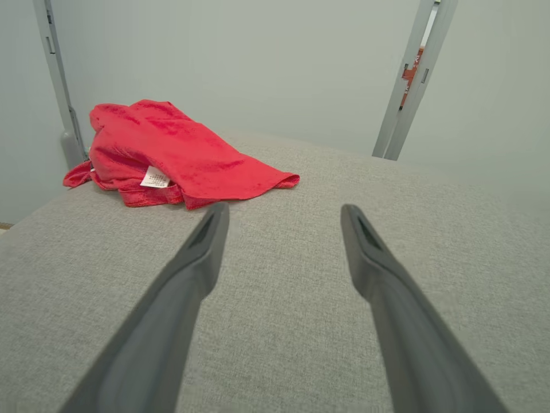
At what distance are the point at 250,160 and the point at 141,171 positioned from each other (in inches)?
5.51

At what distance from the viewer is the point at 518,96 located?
67.2 centimetres

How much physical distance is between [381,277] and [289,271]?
17.5 centimetres

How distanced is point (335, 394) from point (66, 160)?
81.2 centimetres

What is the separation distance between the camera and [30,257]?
23.4 centimetres

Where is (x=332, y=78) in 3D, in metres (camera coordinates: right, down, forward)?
(0.153, -0.343, 0.731)

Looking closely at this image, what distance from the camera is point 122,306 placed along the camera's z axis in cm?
21.0

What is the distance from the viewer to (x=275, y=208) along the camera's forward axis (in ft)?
1.03

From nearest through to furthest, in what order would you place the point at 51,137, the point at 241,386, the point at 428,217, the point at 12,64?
the point at 241,386 → the point at 428,217 → the point at 12,64 → the point at 51,137

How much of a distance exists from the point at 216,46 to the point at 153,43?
0.619 feet

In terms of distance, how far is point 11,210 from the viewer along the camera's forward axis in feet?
1.98

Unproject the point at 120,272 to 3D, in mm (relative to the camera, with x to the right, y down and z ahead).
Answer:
(-128, 54, 231)

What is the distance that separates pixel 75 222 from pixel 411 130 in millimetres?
799

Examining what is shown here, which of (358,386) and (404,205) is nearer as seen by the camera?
(358,386)

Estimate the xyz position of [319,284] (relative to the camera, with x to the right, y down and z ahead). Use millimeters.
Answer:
(38, 66, 239)

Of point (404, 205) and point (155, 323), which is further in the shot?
point (404, 205)

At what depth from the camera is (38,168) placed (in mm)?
638

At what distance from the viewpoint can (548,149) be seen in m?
0.72

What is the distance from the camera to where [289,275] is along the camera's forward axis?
24.4 cm

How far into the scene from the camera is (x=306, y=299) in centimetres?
22.7

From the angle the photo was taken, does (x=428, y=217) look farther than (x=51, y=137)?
No

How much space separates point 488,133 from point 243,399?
87.9cm

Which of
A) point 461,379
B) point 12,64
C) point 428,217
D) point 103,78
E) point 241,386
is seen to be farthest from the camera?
point 103,78
